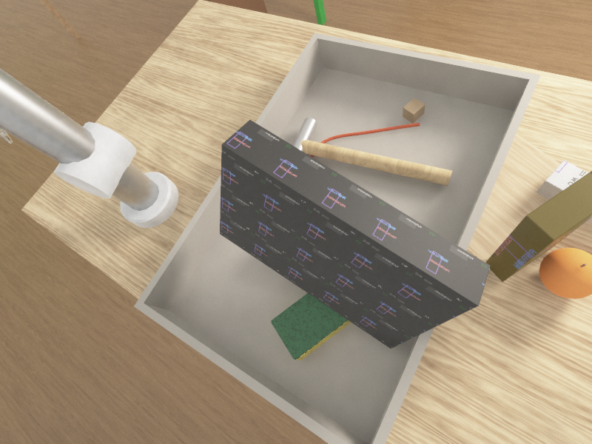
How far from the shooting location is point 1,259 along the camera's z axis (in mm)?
2015

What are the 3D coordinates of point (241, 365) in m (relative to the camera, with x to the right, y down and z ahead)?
(-0.078, 0.205, 0.496)

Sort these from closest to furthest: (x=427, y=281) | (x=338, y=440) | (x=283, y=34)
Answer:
(x=427, y=281), (x=338, y=440), (x=283, y=34)

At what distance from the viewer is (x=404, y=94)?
665 mm

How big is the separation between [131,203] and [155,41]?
2.358 metres

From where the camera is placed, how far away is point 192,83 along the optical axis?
82.6cm

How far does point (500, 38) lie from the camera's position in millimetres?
1796

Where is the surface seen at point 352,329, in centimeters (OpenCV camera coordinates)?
(8.5, 16.1, 51.9)

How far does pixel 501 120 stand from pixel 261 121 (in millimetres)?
416

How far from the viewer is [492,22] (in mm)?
1848

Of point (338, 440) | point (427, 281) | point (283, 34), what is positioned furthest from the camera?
point (283, 34)

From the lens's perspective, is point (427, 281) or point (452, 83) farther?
point (452, 83)

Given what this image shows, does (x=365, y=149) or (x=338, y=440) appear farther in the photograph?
(x=365, y=149)

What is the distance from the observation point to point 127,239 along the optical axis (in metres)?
0.689

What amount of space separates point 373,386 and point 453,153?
397mm

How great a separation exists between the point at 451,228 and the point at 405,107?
23.4 cm

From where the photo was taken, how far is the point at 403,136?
2.063 feet

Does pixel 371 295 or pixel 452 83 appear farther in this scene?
pixel 452 83

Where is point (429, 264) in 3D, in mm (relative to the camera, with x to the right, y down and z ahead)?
(127, 41, 331)

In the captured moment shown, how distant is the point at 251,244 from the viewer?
48.3 cm

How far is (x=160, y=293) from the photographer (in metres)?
0.566

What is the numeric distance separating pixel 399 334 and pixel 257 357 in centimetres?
22.6

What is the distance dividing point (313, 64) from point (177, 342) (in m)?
1.340
